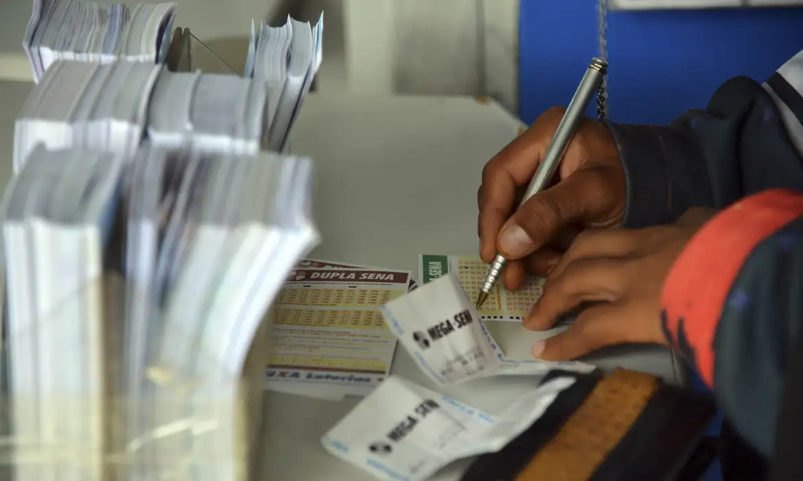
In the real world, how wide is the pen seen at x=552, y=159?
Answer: Approximately 9 millimeters.
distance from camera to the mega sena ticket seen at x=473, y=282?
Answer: Approximately 550 millimeters.
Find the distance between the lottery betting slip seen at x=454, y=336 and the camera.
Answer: Approximately 501 millimeters.
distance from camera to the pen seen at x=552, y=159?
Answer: Approximately 576 millimeters.
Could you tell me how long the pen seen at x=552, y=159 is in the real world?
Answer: Approximately 139 millimeters.
